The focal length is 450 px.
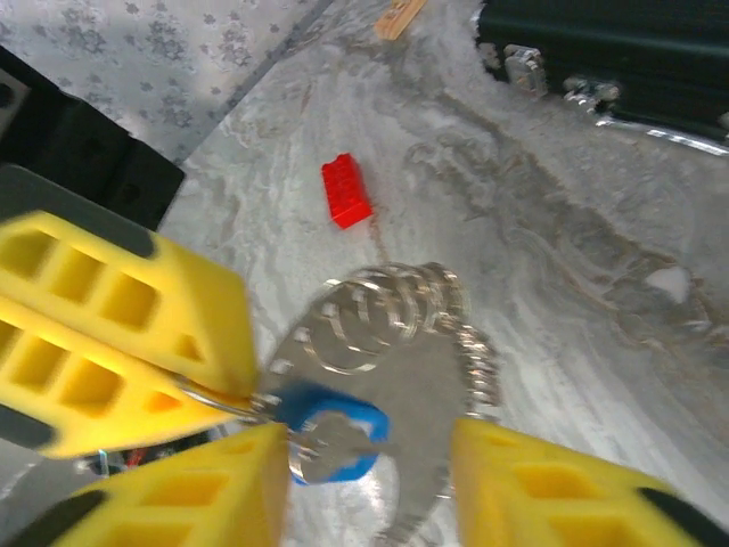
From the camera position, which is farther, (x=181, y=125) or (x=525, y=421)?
(x=181, y=125)

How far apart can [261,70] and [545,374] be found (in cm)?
55.6

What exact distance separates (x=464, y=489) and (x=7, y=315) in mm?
98

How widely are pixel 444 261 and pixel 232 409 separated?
24.8 centimetres

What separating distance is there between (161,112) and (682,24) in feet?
1.860

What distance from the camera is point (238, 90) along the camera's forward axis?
2.038 ft

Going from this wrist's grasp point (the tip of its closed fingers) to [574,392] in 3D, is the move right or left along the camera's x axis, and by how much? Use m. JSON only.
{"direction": "right", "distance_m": 0.115}

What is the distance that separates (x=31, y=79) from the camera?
0.116 meters

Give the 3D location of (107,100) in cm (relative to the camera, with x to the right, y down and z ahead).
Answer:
(-31.8, -21.3, 54.2)

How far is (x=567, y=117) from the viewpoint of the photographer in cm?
32.3

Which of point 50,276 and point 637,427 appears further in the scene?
point 637,427

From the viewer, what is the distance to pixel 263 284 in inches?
16.16

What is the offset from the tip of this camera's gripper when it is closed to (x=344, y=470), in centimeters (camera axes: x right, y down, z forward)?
(-0.7, 1.8, 2.8)

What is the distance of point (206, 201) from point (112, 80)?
0.629ft

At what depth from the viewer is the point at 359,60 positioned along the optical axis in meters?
0.487

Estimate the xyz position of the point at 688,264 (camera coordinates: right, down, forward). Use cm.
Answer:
(17.9, -0.5, 24.4)

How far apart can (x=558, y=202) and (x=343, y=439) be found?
0.245 metres

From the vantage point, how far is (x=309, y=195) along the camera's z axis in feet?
1.416

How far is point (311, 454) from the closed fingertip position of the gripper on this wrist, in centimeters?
2.6

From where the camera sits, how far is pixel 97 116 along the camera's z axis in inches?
5.07

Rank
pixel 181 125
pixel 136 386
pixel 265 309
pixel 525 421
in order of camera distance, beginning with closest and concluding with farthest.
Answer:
pixel 136 386 < pixel 525 421 < pixel 265 309 < pixel 181 125

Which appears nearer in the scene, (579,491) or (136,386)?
(579,491)

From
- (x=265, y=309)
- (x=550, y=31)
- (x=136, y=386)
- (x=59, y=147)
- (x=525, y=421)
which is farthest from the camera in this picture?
(x=265, y=309)

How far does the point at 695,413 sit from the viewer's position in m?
0.216

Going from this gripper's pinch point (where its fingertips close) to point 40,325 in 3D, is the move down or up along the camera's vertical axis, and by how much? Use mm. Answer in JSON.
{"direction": "up", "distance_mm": 25}

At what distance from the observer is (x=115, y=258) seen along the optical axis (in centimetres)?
9.3

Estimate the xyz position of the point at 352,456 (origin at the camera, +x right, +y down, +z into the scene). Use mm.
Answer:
(-4, 50, 121)
